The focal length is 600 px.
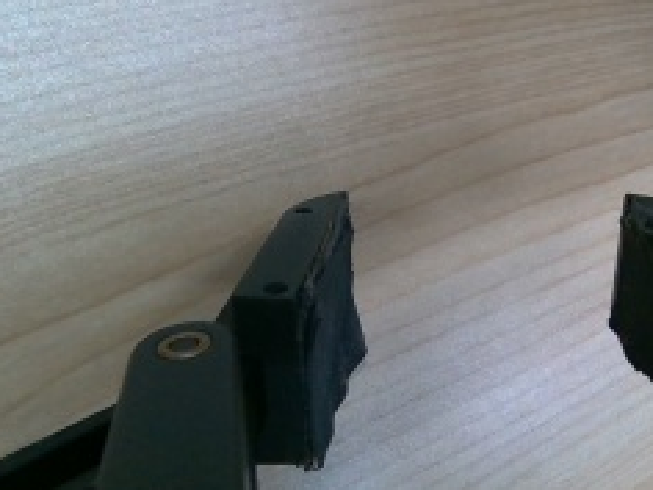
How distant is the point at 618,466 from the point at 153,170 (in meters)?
0.13

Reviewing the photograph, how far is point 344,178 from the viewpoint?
4.75 inches

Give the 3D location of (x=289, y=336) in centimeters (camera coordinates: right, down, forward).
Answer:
(-0.4, 1.1, 7.6)

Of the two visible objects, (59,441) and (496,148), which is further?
(496,148)

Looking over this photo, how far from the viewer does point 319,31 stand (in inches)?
4.59

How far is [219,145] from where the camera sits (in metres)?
0.11

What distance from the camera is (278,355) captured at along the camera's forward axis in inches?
3.02

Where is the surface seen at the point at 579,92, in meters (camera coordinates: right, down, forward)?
(0.059, -0.036, 0.133)

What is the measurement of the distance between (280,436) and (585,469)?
0.10m

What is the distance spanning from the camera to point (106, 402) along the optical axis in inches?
4.45

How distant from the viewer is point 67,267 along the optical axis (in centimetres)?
11.0

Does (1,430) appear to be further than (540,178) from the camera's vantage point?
No

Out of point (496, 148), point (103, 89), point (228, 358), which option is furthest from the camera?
point (496, 148)

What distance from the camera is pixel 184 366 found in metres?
0.07

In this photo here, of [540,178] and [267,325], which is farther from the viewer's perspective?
[540,178]

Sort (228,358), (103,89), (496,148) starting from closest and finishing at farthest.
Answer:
(228,358)
(103,89)
(496,148)

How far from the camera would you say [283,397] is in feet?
0.26

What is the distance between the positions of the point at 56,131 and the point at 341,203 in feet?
0.16

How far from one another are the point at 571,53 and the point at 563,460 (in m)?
0.10

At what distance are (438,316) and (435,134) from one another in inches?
1.54

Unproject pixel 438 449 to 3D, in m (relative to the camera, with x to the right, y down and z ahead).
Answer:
(0.025, 0.045, 0.131)

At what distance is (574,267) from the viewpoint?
137 mm

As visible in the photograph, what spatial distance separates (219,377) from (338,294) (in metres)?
0.03
